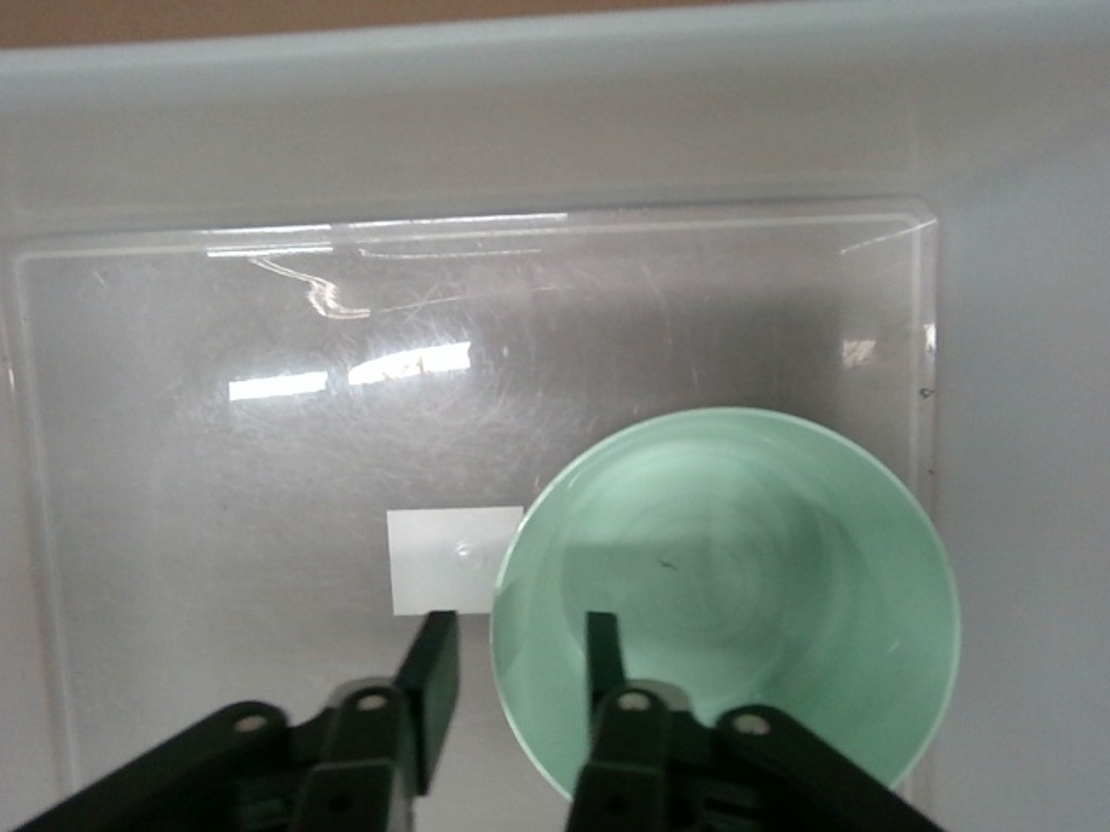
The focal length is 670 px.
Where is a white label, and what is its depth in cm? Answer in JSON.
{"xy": [443, 559], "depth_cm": 22.1}
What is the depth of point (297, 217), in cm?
20.7
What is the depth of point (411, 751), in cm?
11.8
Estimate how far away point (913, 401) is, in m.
0.21
